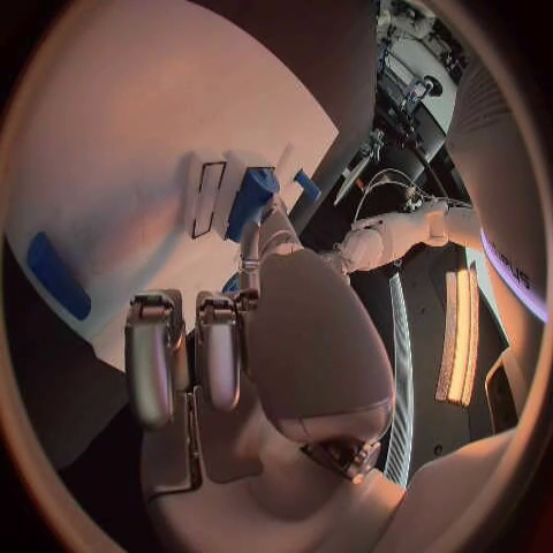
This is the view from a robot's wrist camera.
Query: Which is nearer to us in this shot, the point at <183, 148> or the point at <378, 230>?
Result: The point at <183, 148> is closer to the camera.
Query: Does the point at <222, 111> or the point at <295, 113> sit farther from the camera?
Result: The point at <295, 113>, I'd say.
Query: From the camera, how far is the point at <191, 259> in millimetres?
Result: 159 mm, roughly.
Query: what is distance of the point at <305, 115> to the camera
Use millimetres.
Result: Around 135 mm.
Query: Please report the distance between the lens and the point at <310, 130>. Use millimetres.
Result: Depth: 164 mm.
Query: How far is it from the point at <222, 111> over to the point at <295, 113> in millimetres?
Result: approx 87 mm
